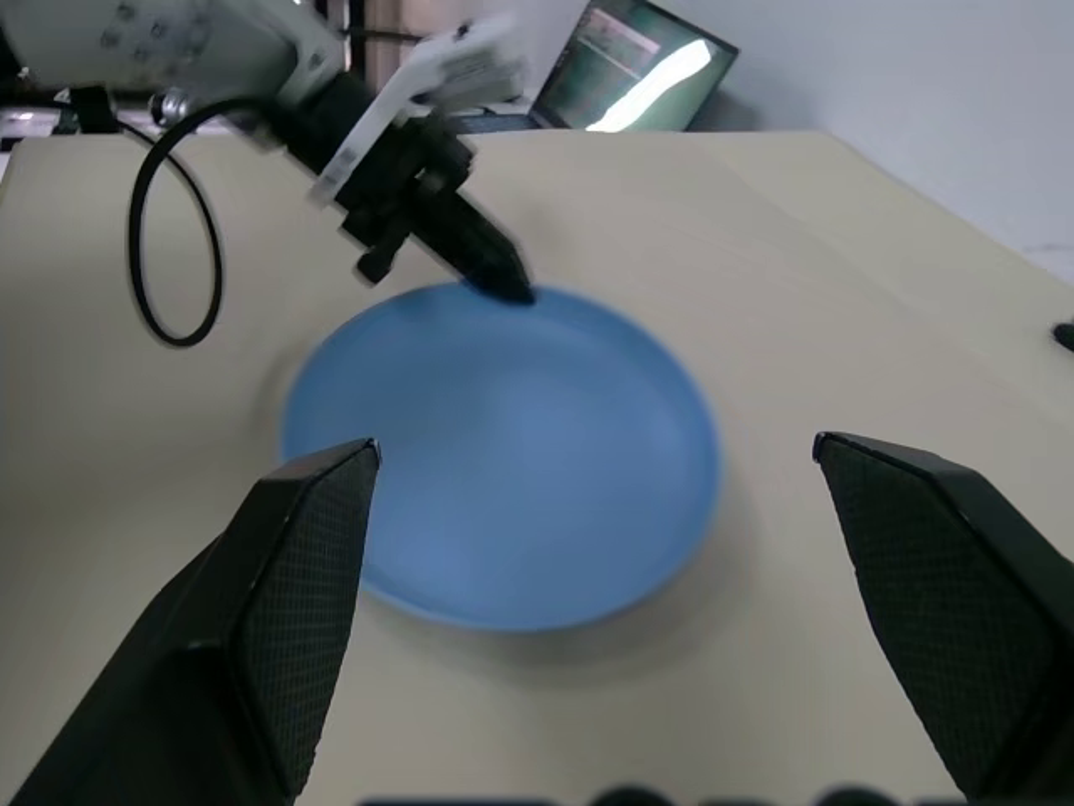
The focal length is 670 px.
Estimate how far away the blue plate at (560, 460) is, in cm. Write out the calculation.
True span ≈ 19.1 cm
Edge pixels: (283, 450), (718, 467)
Span in pixels = √((718 − 283)² + (467 − 450)²) = 435 px
Depth = focal length × true span ÷ span in pixels = 670 × 19.1 ÷ 435 = 29.4 cm
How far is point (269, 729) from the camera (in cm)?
6.5
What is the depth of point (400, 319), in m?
0.33
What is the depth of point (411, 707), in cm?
22.2
